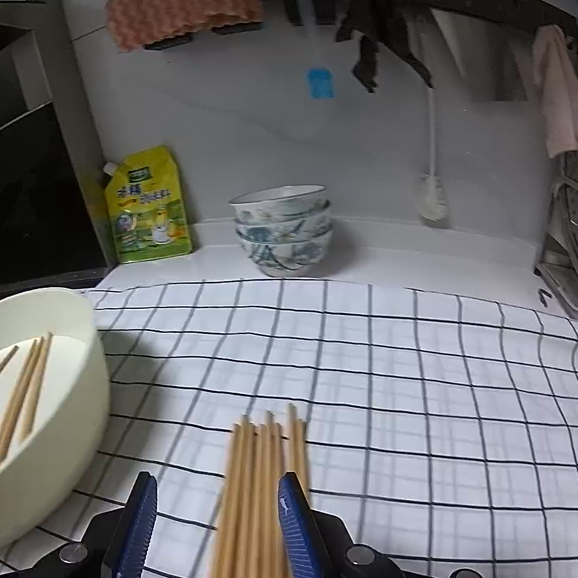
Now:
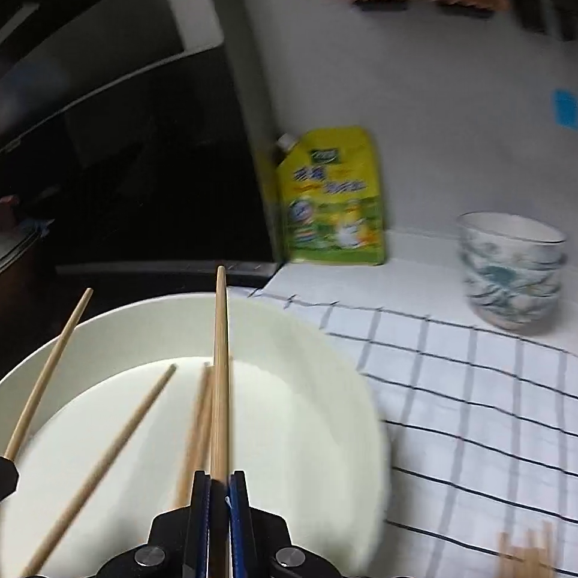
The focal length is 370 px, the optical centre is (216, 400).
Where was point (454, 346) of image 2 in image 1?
[224, 297]
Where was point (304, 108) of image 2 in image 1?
[122, 139]
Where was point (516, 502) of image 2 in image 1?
[260, 394]
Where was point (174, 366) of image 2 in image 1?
[16, 347]
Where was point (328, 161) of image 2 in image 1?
[142, 178]
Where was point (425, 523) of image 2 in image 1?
[171, 415]
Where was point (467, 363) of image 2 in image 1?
[233, 307]
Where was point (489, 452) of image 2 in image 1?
[239, 364]
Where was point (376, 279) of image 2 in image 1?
[184, 264]
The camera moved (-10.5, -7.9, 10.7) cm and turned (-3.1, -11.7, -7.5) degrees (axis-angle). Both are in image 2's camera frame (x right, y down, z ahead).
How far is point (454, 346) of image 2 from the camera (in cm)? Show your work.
Same point in image 1: (224, 297)
Lens distortion: too large to triangulate
Depth by eye ≈ 27.0 cm
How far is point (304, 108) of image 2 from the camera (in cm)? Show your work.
Same point in image 1: (122, 139)
Lens distortion: too large to triangulate
Depth by eye ≈ 33.4 cm
